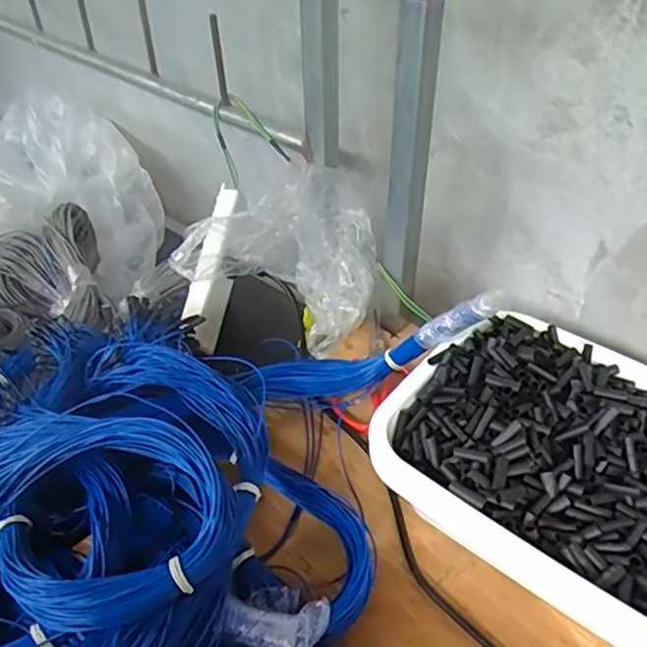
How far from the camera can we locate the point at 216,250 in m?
0.693

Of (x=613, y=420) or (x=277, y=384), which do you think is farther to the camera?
(x=277, y=384)

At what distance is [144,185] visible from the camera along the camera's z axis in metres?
0.866

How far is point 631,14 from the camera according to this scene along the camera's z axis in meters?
0.440

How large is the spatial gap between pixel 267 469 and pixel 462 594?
17.3cm

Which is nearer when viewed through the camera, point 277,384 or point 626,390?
point 626,390

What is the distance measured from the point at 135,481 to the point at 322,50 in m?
0.402

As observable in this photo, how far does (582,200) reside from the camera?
535mm

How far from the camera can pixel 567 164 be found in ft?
1.737

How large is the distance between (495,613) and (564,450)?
126mm

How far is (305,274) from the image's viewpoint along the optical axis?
2.143 ft

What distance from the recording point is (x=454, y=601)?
44.3 centimetres

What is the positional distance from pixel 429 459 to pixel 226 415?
167 millimetres

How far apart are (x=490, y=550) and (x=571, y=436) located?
107mm

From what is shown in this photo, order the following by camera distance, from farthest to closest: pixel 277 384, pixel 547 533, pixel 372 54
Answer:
pixel 372 54
pixel 277 384
pixel 547 533

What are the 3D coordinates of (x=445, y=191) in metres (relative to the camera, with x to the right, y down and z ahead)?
(0.127, -0.137, 0.634)

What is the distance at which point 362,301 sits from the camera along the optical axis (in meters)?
0.618

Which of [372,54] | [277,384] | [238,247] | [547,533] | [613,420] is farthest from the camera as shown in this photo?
[238,247]

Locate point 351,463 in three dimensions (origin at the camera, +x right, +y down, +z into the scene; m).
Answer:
(0.025, 0.123, 0.537)

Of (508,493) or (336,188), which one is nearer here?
(508,493)

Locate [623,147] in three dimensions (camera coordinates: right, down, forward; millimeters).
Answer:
(241, -141, 492)

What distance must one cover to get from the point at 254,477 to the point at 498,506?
0.587ft

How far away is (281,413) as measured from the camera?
576 mm
